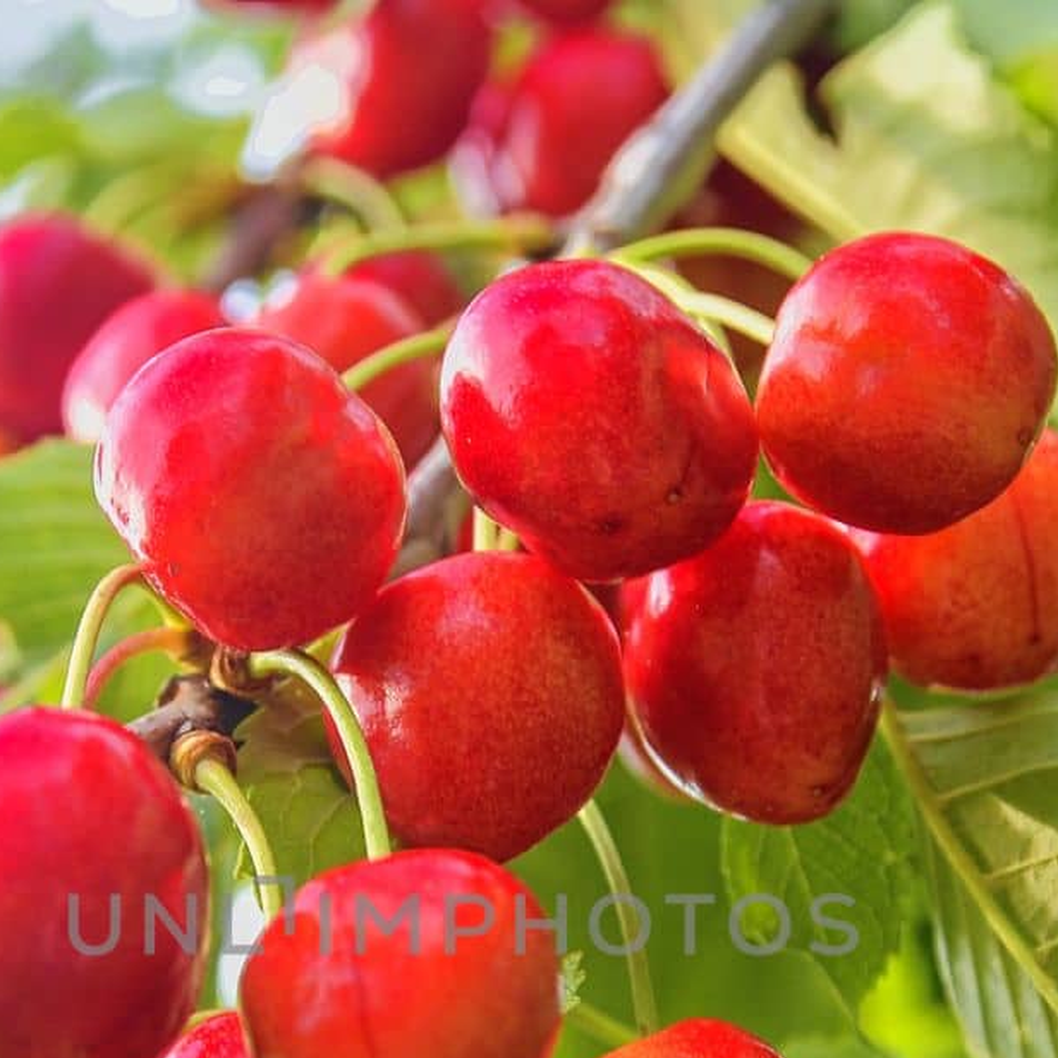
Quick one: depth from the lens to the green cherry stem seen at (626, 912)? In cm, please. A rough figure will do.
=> 26
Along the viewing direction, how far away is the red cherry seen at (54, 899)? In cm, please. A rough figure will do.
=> 20
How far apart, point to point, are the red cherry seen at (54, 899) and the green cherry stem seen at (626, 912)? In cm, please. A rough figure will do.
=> 7
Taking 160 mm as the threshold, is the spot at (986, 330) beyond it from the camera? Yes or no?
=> yes
